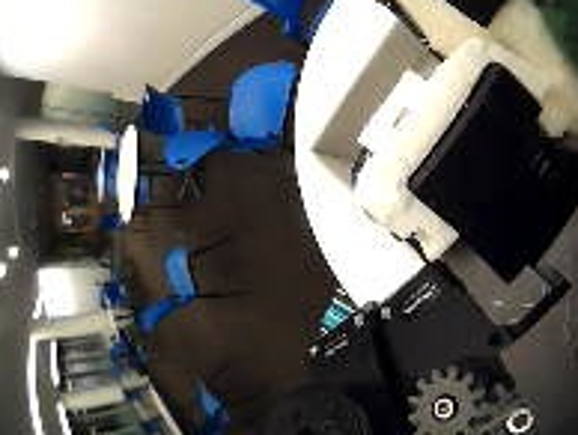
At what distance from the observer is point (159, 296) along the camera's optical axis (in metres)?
3.615

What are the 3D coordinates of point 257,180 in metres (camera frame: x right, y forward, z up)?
(-0.271, 1.902, 0.313)

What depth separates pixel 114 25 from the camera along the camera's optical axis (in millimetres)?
1535

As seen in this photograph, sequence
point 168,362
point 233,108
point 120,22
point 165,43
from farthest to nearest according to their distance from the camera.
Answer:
point 168,362 > point 165,43 > point 120,22 > point 233,108

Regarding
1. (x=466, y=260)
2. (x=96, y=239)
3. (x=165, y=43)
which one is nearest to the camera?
(x=466, y=260)

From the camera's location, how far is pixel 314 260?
1.595 metres

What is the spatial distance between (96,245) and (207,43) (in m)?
6.534

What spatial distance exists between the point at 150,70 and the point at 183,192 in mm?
2076

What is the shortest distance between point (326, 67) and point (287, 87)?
1.820ft

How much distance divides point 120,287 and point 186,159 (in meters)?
5.237

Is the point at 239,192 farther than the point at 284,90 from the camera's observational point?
Yes

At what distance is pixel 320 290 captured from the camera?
1578 mm

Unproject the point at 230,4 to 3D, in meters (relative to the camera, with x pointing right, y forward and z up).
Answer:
(-0.648, 1.646, 2.189)

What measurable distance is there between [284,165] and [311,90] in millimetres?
1211

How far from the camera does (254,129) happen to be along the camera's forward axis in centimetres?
110.0

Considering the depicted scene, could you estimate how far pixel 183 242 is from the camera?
9.348 ft

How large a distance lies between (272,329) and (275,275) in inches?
20.24

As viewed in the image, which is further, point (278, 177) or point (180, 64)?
point (180, 64)

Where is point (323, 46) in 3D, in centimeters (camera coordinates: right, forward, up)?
(8.7, 46.4, 43.3)

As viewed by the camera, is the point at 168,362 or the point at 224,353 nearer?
the point at 224,353

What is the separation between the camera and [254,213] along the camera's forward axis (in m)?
1.942

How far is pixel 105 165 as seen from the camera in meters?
3.178

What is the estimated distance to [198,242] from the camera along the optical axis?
8.500 feet
